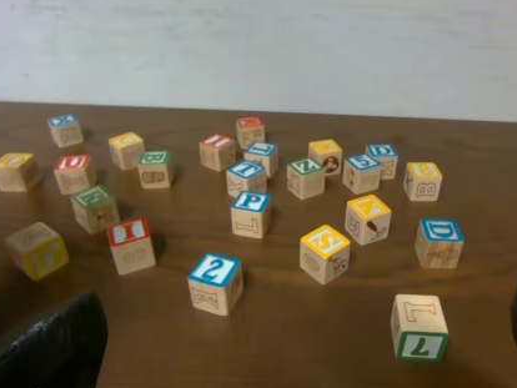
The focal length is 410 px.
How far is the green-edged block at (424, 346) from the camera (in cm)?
25.3
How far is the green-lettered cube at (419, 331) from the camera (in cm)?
25.9
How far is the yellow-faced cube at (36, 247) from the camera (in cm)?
33.0
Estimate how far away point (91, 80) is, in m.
0.606
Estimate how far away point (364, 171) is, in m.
0.413
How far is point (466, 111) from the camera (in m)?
0.595
